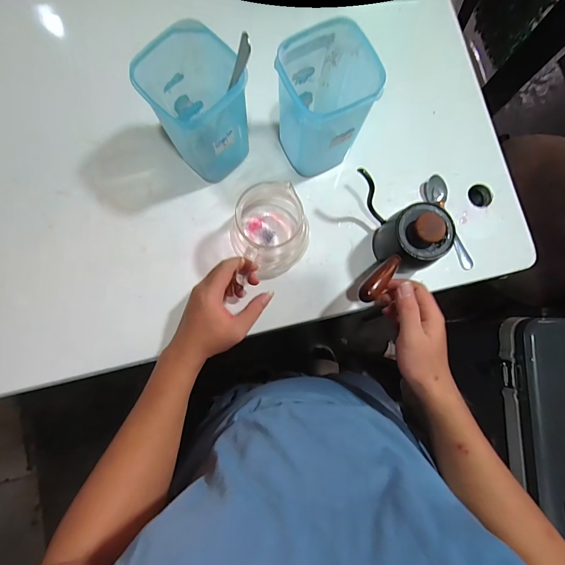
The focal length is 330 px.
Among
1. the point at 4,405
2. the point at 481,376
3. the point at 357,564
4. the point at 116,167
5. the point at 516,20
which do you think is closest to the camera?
the point at 357,564

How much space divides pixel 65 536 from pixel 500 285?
2.538ft

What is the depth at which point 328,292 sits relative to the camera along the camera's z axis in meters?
0.458

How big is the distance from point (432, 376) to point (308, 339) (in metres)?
1.010

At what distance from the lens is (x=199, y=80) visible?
1.335 ft

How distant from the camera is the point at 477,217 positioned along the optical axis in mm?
472

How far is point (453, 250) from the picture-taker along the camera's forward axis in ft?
1.565

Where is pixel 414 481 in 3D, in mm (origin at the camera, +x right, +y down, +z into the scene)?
(106, 160, 268)

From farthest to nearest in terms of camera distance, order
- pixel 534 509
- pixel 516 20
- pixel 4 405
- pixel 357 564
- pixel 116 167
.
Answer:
pixel 4 405 > pixel 516 20 > pixel 116 167 > pixel 534 509 > pixel 357 564

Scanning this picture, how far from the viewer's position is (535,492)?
540 millimetres

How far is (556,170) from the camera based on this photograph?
676mm

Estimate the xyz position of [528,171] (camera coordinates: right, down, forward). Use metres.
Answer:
(0.530, -0.239, 0.713)

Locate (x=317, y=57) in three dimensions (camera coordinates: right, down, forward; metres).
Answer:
(0.040, -0.260, 0.384)

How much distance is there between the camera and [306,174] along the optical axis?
1.553 ft

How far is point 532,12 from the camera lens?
0.901m

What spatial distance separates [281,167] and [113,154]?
233 millimetres

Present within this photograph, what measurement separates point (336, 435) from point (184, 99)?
1.423ft

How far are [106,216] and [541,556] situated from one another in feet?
1.966

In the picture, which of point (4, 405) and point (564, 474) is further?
point (4, 405)

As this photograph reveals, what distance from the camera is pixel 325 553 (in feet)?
0.630

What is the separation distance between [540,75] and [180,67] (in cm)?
191.2

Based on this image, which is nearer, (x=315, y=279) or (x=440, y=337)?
(x=440, y=337)

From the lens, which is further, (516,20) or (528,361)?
(516,20)
